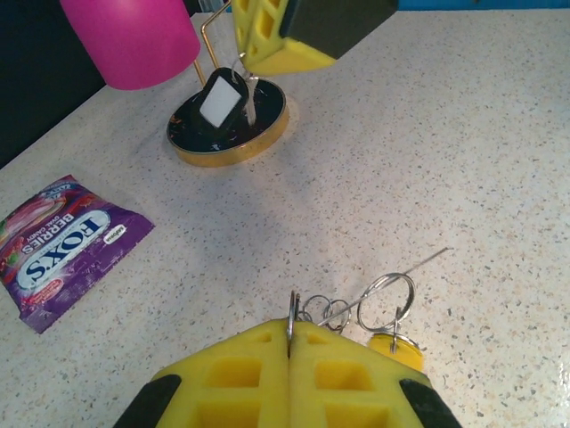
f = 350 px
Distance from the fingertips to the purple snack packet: 32.6 centimeters.
